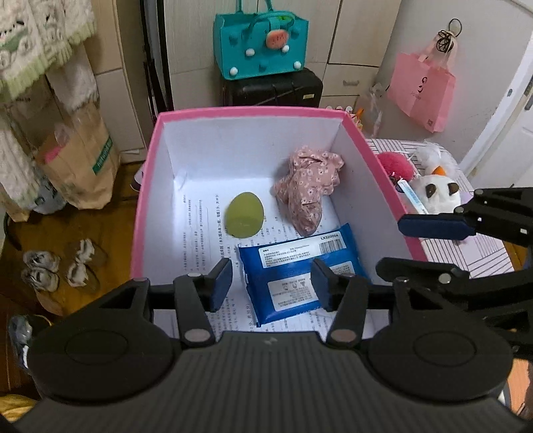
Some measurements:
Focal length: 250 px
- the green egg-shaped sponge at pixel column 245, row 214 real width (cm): 4.3
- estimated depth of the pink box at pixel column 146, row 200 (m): 0.170
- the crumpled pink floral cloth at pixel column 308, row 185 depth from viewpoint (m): 0.231
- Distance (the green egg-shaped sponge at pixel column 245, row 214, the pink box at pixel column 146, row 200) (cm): 10.9
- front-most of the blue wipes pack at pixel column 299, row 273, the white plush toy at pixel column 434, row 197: blue wipes pack
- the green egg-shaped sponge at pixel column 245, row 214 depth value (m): 0.254
